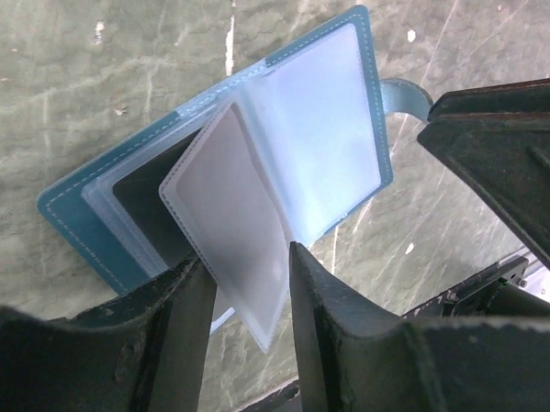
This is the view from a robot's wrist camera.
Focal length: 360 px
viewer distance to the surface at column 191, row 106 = 137 millimeters
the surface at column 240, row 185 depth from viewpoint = 150 millimeters
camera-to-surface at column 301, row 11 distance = 155 millimeters
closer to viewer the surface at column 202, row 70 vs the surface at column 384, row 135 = the surface at column 202, row 70
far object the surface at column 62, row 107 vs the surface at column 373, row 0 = the surface at column 373, row 0
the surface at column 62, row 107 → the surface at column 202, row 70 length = 51 millimeters
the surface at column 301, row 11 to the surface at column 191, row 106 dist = 66 millimeters
